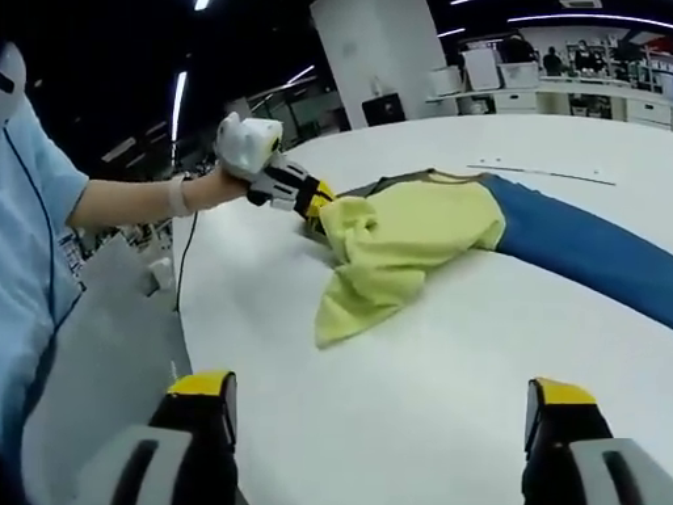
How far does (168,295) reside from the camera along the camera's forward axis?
1403 millimetres

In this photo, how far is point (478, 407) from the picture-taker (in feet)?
0.453

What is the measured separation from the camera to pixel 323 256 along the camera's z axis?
377mm

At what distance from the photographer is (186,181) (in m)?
0.344

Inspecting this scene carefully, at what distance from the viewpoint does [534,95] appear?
56.78 inches

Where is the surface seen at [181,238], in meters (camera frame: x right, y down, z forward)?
(-0.549, -0.048, 0.866)

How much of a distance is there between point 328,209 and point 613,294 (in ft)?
1.068

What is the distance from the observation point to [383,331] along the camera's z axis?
22.8 centimetres

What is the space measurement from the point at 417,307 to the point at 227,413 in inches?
7.56

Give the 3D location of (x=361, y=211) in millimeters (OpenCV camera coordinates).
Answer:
(31, -51, 346)

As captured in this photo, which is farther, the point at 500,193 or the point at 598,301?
the point at 500,193

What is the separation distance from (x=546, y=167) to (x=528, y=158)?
0.065 m

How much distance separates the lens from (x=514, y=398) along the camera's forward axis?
0.130 m

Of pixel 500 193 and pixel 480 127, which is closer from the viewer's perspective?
pixel 500 193

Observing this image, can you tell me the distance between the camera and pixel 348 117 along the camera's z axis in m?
3.133

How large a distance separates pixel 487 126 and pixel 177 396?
3.093 feet

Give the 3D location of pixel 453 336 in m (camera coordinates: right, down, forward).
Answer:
(0.089, 0.066, 0.194)

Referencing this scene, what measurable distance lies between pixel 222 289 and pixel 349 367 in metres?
0.284

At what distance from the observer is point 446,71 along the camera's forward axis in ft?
6.592

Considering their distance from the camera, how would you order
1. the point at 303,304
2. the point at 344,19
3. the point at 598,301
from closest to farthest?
1. the point at 598,301
2. the point at 303,304
3. the point at 344,19

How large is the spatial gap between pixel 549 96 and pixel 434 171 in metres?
2.308

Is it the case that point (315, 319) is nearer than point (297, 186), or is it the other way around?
point (315, 319)

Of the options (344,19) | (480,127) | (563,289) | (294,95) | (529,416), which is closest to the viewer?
(529,416)
